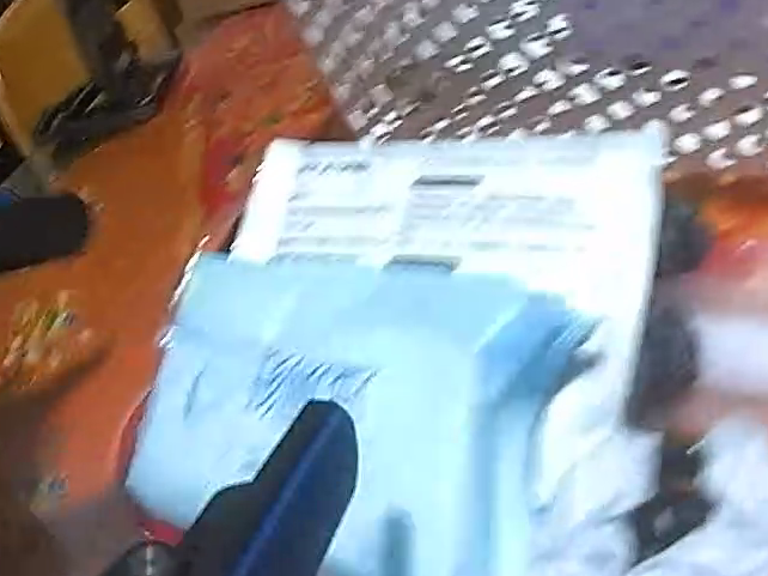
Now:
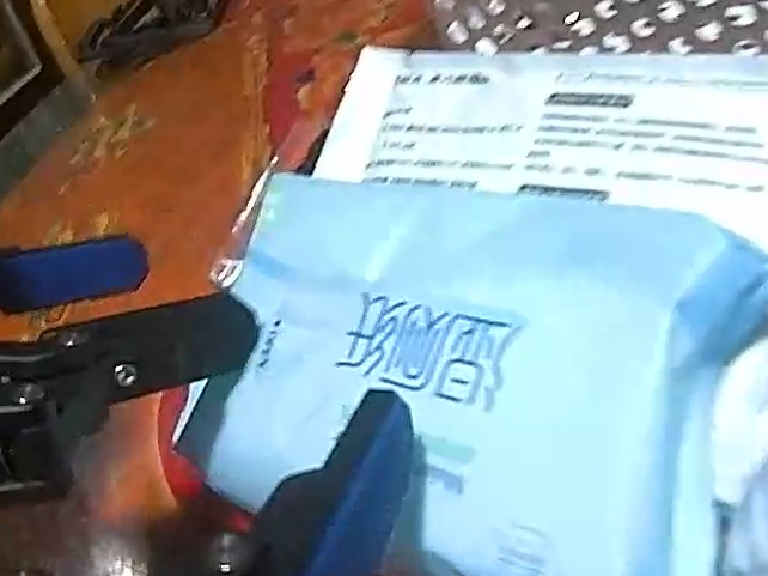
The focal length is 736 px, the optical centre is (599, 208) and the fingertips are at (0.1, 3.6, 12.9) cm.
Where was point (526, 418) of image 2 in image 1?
[380, 443]
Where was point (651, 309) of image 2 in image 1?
[461, 357]
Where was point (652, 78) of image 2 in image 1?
[499, 160]
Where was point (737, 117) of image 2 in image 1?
[565, 190]
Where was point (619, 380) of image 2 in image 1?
[441, 413]
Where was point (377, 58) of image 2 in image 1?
[282, 150]
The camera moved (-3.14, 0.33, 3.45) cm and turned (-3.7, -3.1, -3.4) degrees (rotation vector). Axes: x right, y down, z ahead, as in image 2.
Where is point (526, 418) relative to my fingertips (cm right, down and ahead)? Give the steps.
Match in image 1: (380, 443)
Lens distortion: too large to triangulate
Estimated depth ≈ 12.4 cm
Right of the camera = (x − centre x) × depth / focal length = (526 − 599) × 12.4 / 736 = -1.2 cm
Down from the camera = (y − centre y) × depth / focal length = (418 − 208) × 12.4 / 736 = 3.5 cm
From the fingertips = (right, down, depth) − fingertips = (-1.2, 3.5, 12.4) − (0.1, 3.6, 12.9) = (-1.3, -0.1, -0.5) cm
Between the fingers? yes
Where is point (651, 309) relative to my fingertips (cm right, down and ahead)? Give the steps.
Match in image 1: (461, 357)
Lens distortion: small
With the camera's turn undone = (461, 357) rotated by (3.7, 3.1, 3.4) degrees = (496, 300)
Disparity in x = 496 − 651 = -155 px
Pixels from centre = 496 − 599 = -103 px
Depth = (focal length × move right − pixels from centre × move ahead) / disparity = (736 × (-3.14) − (-103) × 3.45) / (-155) = (-2311.04 − (-355.35)) / (-155) = -1955.69 / (-155) = 12.6 cm
Right of the camera = (x − centre x) × depth / focal length = (651 − 599) × 12.6 / 736 = 0.9 cm
Down from the camera = (y − centre y) × depth / focal length = (309 − 208) × 12.6 / 736 = 1.7 cm
From the fingertips = (right, down, depth) − fingertips = (0.9, 1.7, 12.6) − (0.1, 3.6, 12.9) = (0.8, -1.9, -0.3) cm
Between the fingers? no
